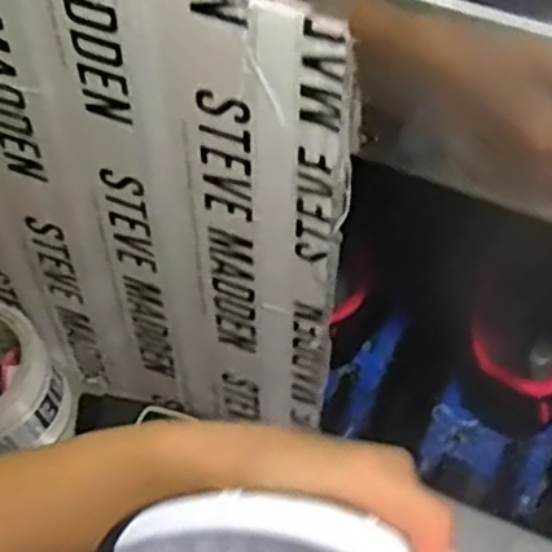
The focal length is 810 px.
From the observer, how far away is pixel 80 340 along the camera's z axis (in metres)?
0.579

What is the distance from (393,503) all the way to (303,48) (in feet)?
0.580

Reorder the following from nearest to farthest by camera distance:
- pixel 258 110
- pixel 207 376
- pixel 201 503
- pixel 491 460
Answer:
1. pixel 201 503
2. pixel 258 110
3. pixel 207 376
4. pixel 491 460

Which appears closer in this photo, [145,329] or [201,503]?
[201,503]

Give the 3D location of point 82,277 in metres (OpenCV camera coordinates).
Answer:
(-0.119, 0.003, 0.512)

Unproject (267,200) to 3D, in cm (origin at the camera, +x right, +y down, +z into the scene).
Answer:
(-0.4, -3.4, 38.8)

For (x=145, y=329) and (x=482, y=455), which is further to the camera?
(x=482, y=455)

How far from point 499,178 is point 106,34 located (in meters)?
0.223

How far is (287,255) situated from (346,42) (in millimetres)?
121

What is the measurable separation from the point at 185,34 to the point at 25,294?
0.278 m

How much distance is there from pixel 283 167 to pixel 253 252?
6.4cm

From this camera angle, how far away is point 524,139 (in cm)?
45.0

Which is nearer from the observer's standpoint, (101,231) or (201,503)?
(201,503)

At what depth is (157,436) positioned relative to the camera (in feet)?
1.051

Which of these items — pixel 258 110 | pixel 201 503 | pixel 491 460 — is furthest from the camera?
pixel 491 460

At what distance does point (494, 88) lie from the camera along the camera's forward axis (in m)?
0.435

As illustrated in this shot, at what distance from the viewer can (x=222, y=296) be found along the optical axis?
0.459 m

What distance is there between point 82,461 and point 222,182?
0.478 feet

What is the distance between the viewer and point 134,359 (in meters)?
0.558

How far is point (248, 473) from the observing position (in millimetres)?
298

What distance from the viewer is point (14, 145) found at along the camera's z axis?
45.4cm

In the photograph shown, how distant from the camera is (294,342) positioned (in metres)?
0.459

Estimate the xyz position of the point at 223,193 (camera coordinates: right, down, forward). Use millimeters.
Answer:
(-25, -38, 397)
